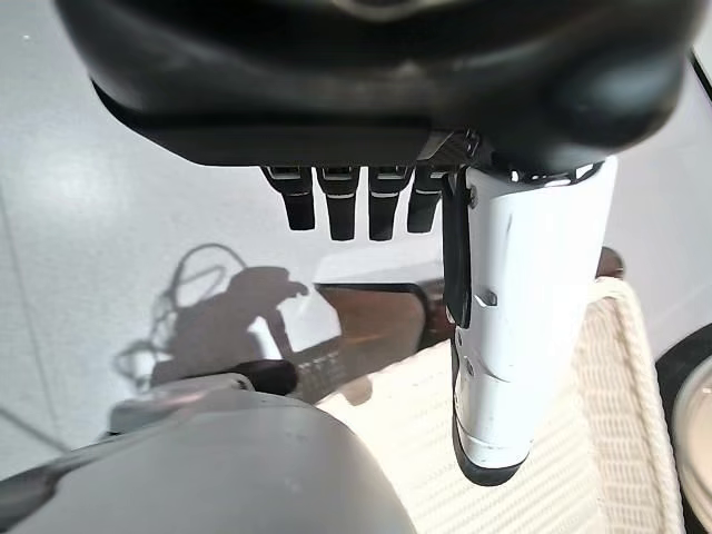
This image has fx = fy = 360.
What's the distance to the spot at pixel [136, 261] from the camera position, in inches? About 21 inches.
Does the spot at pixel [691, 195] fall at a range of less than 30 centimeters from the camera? No.
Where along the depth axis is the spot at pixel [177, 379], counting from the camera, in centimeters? About 52 centimeters.
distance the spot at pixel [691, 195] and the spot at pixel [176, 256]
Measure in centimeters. About 106 centimeters.
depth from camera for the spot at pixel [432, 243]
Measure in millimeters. About 712 millimeters.
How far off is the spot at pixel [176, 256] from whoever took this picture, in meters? About 0.55 meters.
